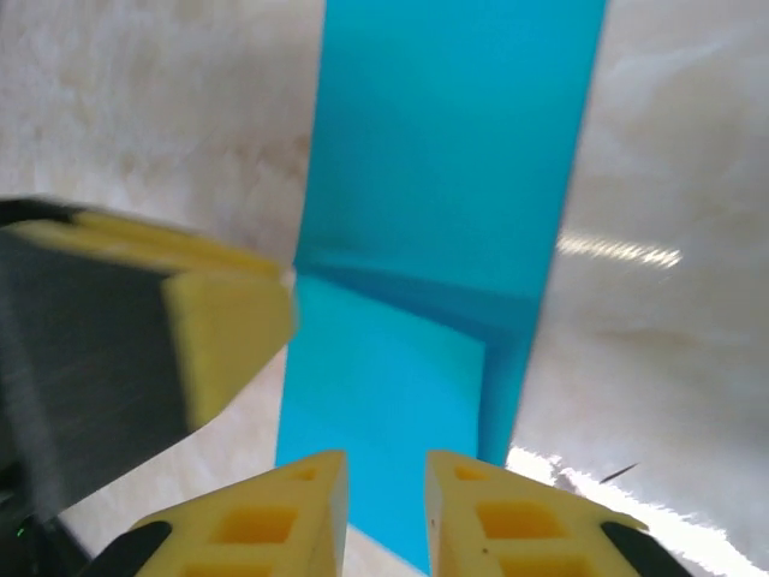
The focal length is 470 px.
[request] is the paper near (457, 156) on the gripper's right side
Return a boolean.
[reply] True
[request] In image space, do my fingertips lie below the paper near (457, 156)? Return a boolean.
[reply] True
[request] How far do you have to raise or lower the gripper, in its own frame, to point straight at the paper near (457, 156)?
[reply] 48 mm up
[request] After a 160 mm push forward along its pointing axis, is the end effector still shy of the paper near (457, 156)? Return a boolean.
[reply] False
